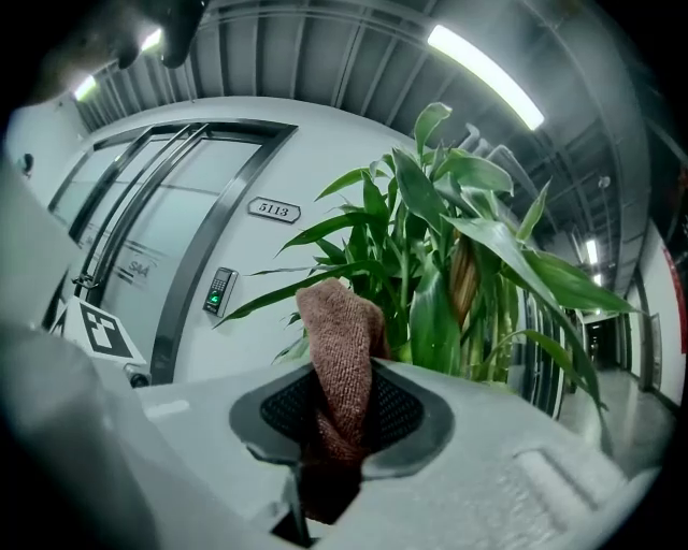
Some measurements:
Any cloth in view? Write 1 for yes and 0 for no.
1
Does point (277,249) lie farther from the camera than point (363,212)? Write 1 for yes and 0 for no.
1
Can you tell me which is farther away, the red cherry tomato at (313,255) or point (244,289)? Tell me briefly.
This image doesn't seem to have a red cherry tomato in it.
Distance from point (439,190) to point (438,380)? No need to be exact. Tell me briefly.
The segment joining point (438,380) and point (439,190) has a length of 196 millimeters.
